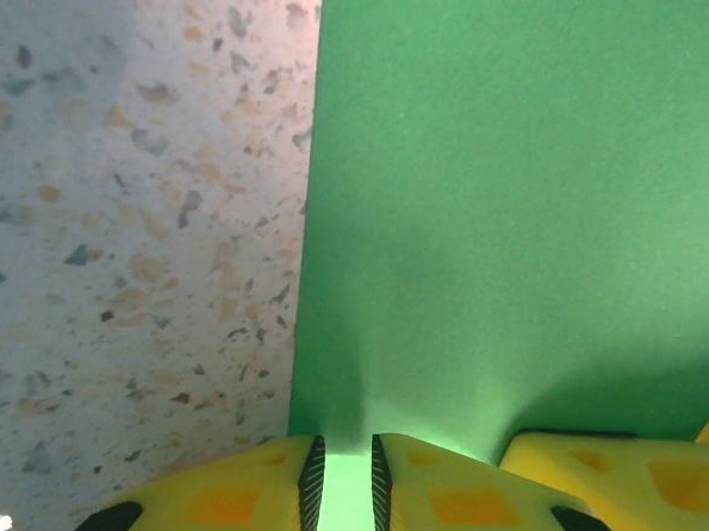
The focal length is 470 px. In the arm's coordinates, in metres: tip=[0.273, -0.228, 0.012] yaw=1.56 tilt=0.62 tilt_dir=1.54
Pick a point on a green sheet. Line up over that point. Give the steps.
Green sheet: at (511, 270)
Where the gripper would land: (344, 455)
Error right in the image ≈ 0.027 m
Error up in the image ≈ 0.038 m
Image right, in the arm's axes = (cos(yaw), sin(yaw)) = (cos(1.56), sin(1.56)) = (0.011, 1.000)
Image up, in the arm's axes = (-sin(yaw), cos(yaw)) = (-1.000, 0.011)
Move = error right · image right + error up · image up = 0.027 · (0.011, 1.000) + 0.038 · (-1.000, 0.011) = (-0.038, 0.027) m
Goal = tip + move = (0.273, -0.228) + (-0.038, 0.027) = (0.235, -0.201) m
Distance to move = √((-0.038)² + 0.027²) = 0.047 m
Lined up to begin with (within 0.02 m)? 0.047 ≥ 0.02, so no
